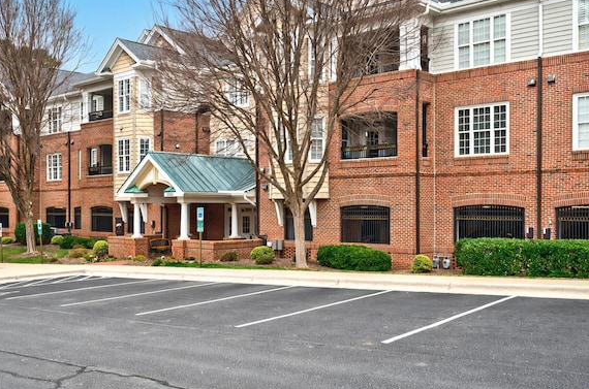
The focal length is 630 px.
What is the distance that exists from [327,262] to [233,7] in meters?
9.35

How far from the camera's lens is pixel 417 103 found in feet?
72.9

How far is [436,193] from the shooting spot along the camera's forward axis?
22947 millimetres

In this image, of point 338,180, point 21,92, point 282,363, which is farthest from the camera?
point 21,92

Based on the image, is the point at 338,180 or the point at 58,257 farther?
the point at 58,257

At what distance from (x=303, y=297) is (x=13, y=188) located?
21.4 meters

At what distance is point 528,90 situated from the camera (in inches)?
826

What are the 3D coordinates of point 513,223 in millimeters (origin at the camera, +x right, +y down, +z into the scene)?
(7305, 966, 21304)

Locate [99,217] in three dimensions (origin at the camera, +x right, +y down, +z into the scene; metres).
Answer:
(-10.91, 1.27, 35.31)

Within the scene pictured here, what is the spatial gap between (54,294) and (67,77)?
16553 millimetres

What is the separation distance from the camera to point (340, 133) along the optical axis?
24.5 meters

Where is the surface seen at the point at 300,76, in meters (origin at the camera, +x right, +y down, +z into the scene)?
(0.20, -4.15, 22.27)

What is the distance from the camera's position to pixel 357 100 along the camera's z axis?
23.7m

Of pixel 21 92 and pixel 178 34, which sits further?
pixel 21 92

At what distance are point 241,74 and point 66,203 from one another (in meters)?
20.5

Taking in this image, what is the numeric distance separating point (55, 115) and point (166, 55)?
19870mm

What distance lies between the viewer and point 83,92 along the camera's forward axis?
36.0m

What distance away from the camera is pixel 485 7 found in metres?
21.9

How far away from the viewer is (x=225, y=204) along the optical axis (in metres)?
30.5

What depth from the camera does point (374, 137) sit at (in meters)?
24.4

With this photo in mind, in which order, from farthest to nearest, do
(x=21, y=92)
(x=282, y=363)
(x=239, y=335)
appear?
(x=21, y=92), (x=239, y=335), (x=282, y=363)

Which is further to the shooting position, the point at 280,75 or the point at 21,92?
the point at 21,92

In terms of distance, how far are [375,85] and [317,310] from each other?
12249 millimetres
